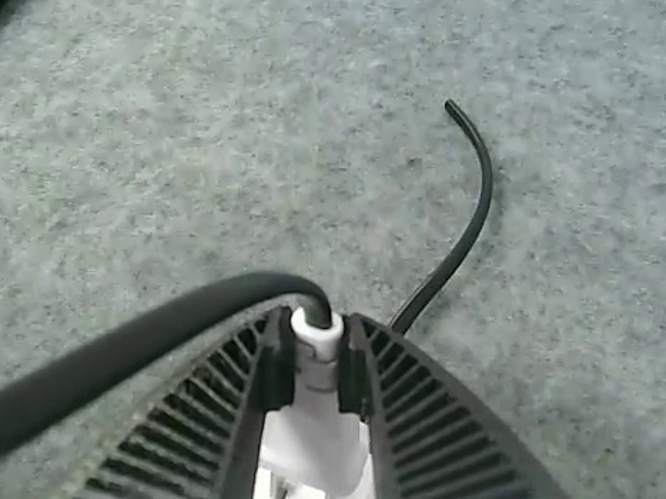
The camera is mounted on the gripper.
The depth of pixel (492, 241) is 19.8 cm.
Between the white two-prong plug at (311, 441) and pixel (546, 237), the object deeper in the scene is pixel (546, 237).
Measured in 3D, the distance from pixel (418, 424) to the white two-prong plug at (311, 441) is 4.6 cm.
In this photo, of pixel (631, 427) and pixel (89, 244), the more distant one is pixel (89, 244).
The estimated depth of pixel (197, 408) from the camera is 9.7 cm.
As the crow flies, pixel (16, 292) to pixel (197, 408) is 14.7 cm.
Pixel (418, 424) has a depth from the camera of 9.9 cm.
